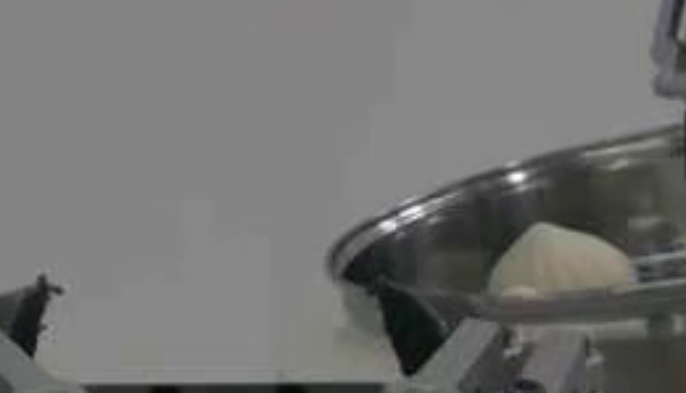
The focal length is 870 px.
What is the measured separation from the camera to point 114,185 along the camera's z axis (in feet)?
2.147

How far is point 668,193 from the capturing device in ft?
1.754

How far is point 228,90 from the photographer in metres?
0.670

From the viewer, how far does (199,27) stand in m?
0.655

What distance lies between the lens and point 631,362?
318 mm

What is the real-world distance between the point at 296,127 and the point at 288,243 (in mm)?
92

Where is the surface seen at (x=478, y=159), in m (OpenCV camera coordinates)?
(0.106, -0.032, 0.742)

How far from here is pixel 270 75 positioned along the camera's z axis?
2.225 feet

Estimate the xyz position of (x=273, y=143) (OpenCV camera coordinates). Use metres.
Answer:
(-0.057, -0.042, 0.688)

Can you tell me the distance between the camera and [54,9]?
619mm

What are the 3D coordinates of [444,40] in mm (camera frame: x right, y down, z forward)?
(78, -126, 717)

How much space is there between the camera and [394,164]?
720mm

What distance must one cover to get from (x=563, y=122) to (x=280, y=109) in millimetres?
237

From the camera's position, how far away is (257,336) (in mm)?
709

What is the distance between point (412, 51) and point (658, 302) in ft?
1.403
